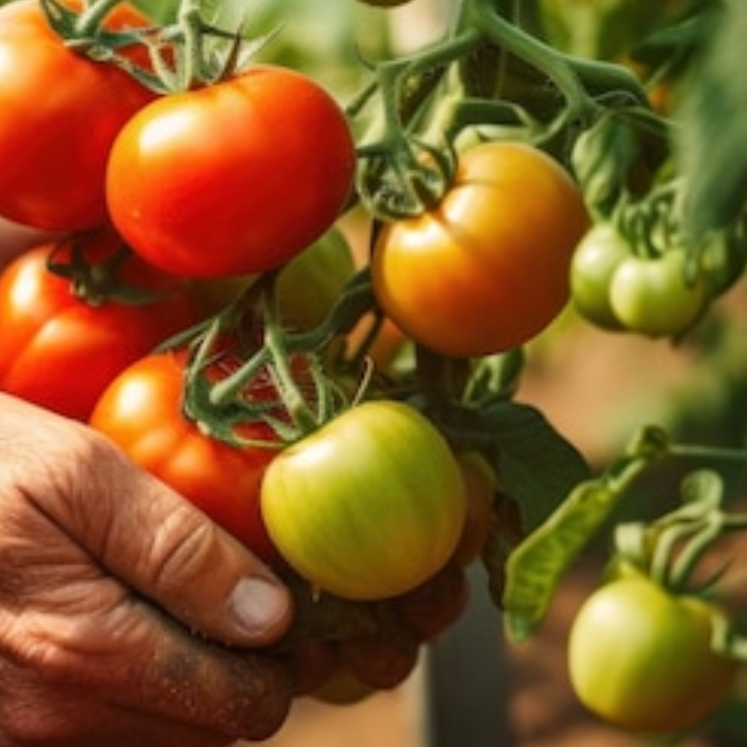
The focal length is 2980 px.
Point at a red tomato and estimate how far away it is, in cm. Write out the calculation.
Pixel: (232, 174)
Endpoints: (110, 217), (350, 129)
Size in the image = √((350 − 110)² + (217 − 129)²) = 256 px
Real size ≈ 7.2 cm
Depth = focal length × real size ÷ size in the image = 2980 × 7.2 ÷ 256 = 83.8 cm
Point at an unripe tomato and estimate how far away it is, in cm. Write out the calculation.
Pixel: (484, 253)
Endpoints: (405, 332), (566, 171)
Size in the image = √((566 − 405)² + (332 − 171)²) = 228 px
Real size ≈ 6.4 cm
Depth = focal length × real size ÷ size in the image = 2980 × 6.4 ÷ 228 = 83.6 cm
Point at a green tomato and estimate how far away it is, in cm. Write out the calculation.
Pixel: (365, 502)
Endpoints: (271, 535), (457, 469)
Size in the image = √((457 − 271)² + (535 − 469)²) = 197 px
Real size ≈ 5.5 cm
Depth = focal length × real size ÷ size in the image = 2980 × 5.5 ÷ 197 = 83.2 cm
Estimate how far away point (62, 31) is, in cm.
88.2
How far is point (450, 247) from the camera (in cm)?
83.1
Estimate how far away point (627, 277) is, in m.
0.885
